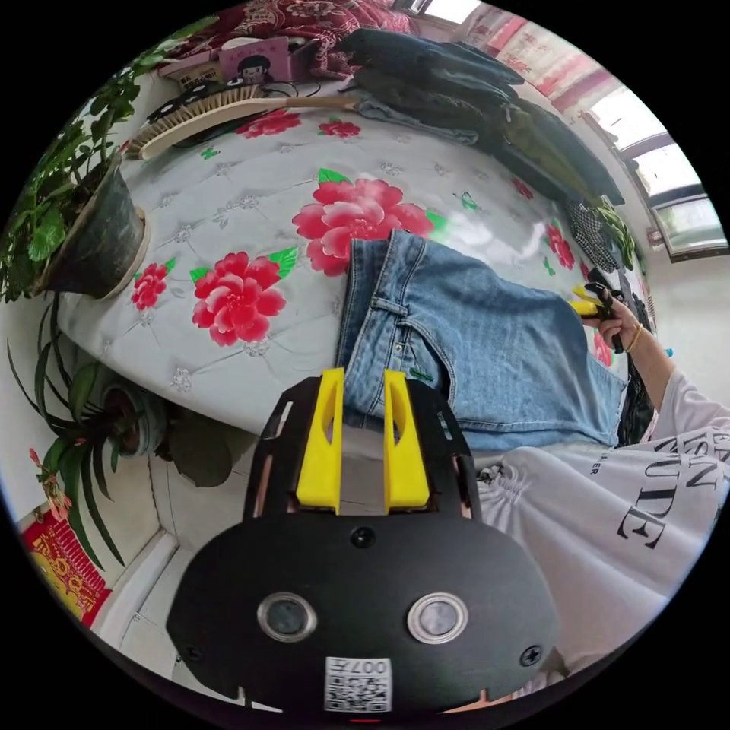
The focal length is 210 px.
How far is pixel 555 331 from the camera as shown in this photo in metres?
0.324

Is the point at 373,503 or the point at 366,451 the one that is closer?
the point at 366,451

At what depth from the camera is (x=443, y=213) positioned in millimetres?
311

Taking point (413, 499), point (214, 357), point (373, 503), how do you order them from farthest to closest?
point (373, 503) > point (214, 357) > point (413, 499)

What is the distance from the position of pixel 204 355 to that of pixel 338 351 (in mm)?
185

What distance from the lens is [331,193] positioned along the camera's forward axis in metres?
0.271

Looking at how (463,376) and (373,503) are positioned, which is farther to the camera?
(373,503)

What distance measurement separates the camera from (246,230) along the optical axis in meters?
0.249

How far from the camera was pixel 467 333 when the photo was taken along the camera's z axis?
0.284 m

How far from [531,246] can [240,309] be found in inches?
23.67

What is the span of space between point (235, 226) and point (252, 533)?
374mm

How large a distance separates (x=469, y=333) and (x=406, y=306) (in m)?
0.106

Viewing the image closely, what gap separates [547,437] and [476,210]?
464 mm

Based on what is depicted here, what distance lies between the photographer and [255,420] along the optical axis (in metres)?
0.257

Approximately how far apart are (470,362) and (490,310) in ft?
0.296

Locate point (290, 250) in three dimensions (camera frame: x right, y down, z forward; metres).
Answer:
(-0.110, -0.169, 0.263)

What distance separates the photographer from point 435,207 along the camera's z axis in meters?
0.308

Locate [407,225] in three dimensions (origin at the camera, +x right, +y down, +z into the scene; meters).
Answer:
(0.063, -0.234, 0.297)

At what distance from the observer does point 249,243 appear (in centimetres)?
25.1

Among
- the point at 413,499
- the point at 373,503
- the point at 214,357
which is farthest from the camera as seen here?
the point at 373,503

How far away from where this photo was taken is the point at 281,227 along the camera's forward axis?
260 mm

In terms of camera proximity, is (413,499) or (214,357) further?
(214,357)

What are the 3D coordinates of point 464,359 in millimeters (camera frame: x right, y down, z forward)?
(131, -15, 275)
